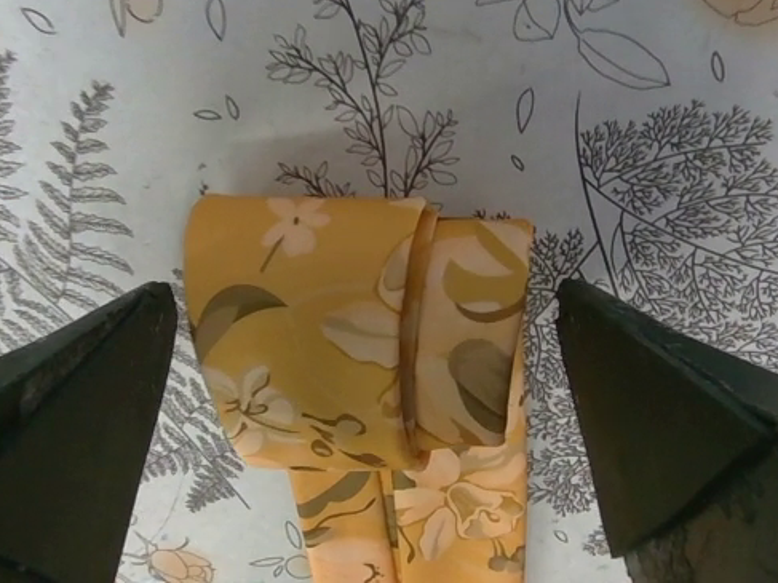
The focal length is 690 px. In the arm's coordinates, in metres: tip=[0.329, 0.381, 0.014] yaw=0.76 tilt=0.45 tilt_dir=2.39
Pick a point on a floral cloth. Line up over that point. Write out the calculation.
Floral cloth: pixel (358, 304)
Where the gripper would land: (363, 292)
Offset right in the image ≈ 0.000 m
Offset up in the image ≈ 0.016 m
Image right, in the arm's axes = (cos(yaw), sin(yaw)) = (cos(0.76), sin(0.76)) = (0.725, 0.689)
Image up, in the arm's axes = (-sin(yaw), cos(yaw)) = (-0.689, 0.725)
Move = offset right · image right + offset up · image up = 0.000 · (0.725, 0.689) + 0.016 · (-0.689, 0.725) = (-0.011, 0.012) m
New position = tip + move = (0.329, 0.381) + (-0.011, 0.012) = (0.318, 0.393) m
Length of the move = √((-0.011)² + 0.012²) = 0.016 m
Lined up to begin with (within 0.02 m)? 0.016 < 0.02, so yes
